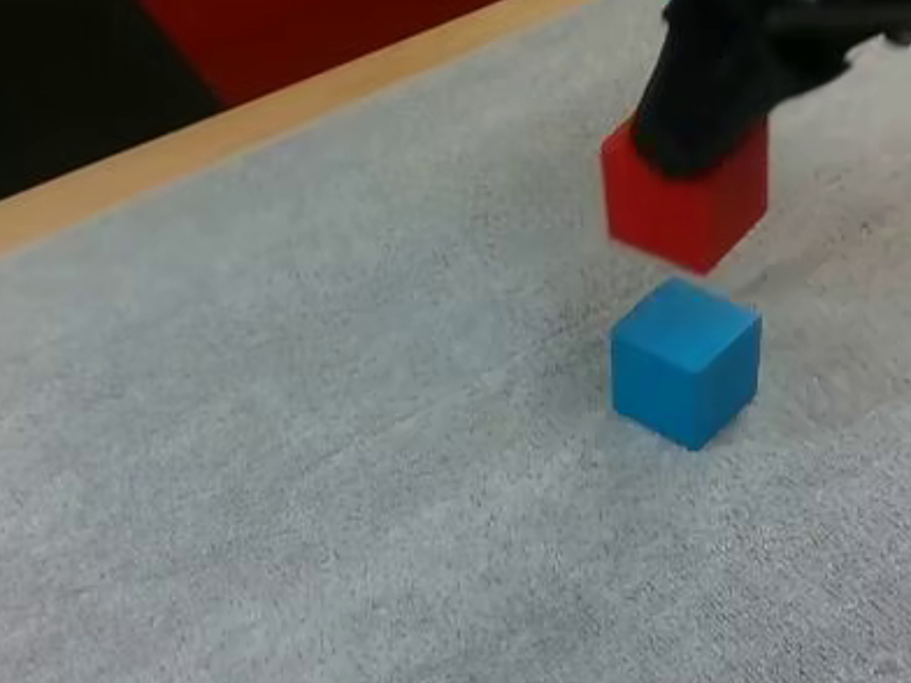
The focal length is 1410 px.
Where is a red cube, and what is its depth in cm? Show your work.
Pixel: (686, 210)
Endpoints: (606, 199), (768, 196)
Span in the image = √((768 - 606)² + (199 - 196)²) = 162 px
Actual span ≈ 5.3 cm
Depth = focal length · actual span / span in the image = 1410 · 5.3 / 162 = 46.1 cm
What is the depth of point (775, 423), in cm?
50.2
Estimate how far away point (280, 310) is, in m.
0.568
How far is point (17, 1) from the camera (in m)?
0.869
